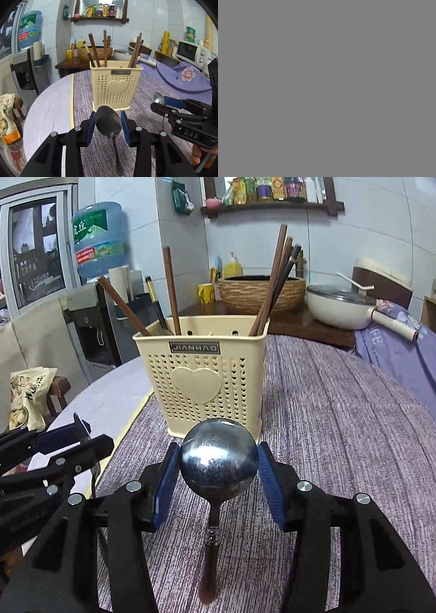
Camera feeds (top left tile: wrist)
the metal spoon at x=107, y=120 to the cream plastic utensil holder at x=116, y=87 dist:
13.0 cm
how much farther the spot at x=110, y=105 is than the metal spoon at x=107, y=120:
15.8 cm
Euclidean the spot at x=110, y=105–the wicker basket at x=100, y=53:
60.1 cm
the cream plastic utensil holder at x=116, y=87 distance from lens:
22.6 cm
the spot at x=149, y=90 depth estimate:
41.2 cm
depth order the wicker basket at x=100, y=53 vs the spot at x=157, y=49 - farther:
the spot at x=157, y=49
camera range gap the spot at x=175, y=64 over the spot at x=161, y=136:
72.7 cm
